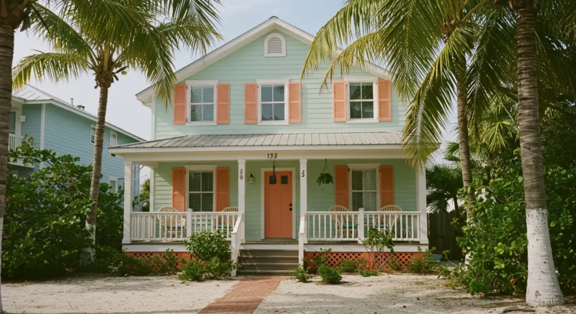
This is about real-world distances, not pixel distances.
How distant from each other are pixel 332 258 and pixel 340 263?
1.59ft

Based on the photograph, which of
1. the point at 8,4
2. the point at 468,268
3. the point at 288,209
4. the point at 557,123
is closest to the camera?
the point at 8,4

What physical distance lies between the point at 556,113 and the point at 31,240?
11852 millimetres

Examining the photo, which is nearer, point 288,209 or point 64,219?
point 64,219

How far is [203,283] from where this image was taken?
1048 centimetres

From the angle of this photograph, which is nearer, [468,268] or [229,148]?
[468,268]

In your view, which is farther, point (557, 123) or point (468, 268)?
point (557, 123)

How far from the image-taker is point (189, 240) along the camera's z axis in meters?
12.4

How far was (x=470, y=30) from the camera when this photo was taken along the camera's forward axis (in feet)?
30.1

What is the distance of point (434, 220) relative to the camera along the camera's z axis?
16.7 meters

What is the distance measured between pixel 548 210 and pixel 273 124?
8.78 meters

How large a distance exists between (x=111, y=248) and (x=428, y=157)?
7948 millimetres

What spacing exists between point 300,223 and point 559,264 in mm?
6543

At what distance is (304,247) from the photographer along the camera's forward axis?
12.4 m

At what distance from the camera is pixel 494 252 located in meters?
7.87

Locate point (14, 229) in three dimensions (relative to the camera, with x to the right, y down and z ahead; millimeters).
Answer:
(-5635, 1494, 10383)

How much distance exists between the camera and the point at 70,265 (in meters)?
12.1

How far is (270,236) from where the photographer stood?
578 inches

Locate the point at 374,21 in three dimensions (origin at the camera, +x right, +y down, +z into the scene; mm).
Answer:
(1380, -2153, 8008)

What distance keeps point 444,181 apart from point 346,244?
487cm

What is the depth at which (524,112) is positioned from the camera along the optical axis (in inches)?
292

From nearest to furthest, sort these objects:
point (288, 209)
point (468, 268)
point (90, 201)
1. point (468, 268)
2. point (90, 201)
3. point (288, 209)

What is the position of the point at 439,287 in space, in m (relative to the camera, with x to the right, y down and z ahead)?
(2.87, 2.47, 9.55)
